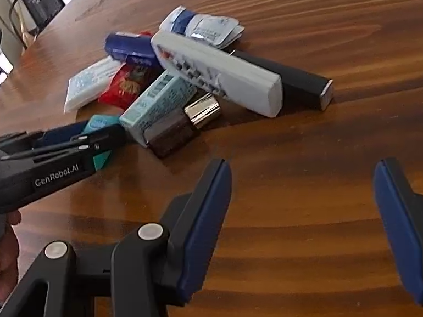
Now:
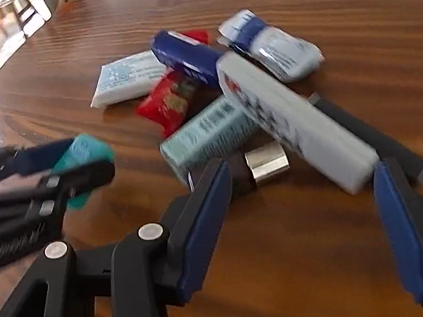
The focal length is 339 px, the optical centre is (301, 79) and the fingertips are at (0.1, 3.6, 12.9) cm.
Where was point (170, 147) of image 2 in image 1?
[126, 116]
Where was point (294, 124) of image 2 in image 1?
[216, 72]
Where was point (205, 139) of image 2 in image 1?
[153, 103]
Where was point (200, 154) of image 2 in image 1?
[150, 115]
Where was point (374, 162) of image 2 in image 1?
[277, 83]
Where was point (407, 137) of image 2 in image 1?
[313, 69]
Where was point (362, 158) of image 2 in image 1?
[268, 82]
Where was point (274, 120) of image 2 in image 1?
[200, 73]
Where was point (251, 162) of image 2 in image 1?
[190, 113]
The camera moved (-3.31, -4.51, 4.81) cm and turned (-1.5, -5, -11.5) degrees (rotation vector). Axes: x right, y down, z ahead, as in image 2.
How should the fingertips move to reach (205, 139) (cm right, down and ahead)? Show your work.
In image 1: (153, 103)
Lens distortion: large, but it mostly cancels out here
With the camera's turn undone = (153, 103) rotated by (1.5, 5, 11.5) degrees = (186, 67)
Disparity in y = 67 - 139 = -72 px
Pixels from centre = 67 - 79 = -12 px
Depth = (focal length * move down - pixels from centre * move ahead) / disparity = (339 * (-4.51) - (-12) * 4.81) / (-72) = (-1528.89 - (-57.72)) / (-72) = -1471.17 / (-72) = 20.4 cm
Right of the camera ≈ -6.0 cm
Down from the camera ≈ 3.8 cm
Offset = (right, down, depth) - fingertips = (-6.0, 3.8, 20.4) - (0.1, 3.6, 12.9) = (-6.1, 0.2, 7.5) cm
If I closed now, would that point be between the fingertips? no
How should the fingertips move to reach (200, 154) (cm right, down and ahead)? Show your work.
In image 1: (150, 115)
Lens distortion: large, but it mostly cancels out here
With the camera's turn undone = (150, 115) rotated by (1.5, 5, 11.5) degrees = (181, 78)
Disparity in y = 78 - 154 = -76 px
Pixels from centre = 78 - 79 = -1 px
Depth = (focal length * move down - pixels from centre * move ahead) / disparity = (339 * (-4.51) - (-1) * 4.81) / (-76) = (-1528.89 - (-4.81)) / (-76) = -1524.08 / (-76) = 20.1 cm
Right of the camera ≈ -6.3 cm
Down from the camera ≈ 4.7 cm
Offset = (right, down, depth) - fingertips = (-6.3, 4.7, 20.1) - (0.1, 3.6, 12.9) = (-6.4, 1.1, 7.2) cm
If I closed now, would that point be between the fingertips? no
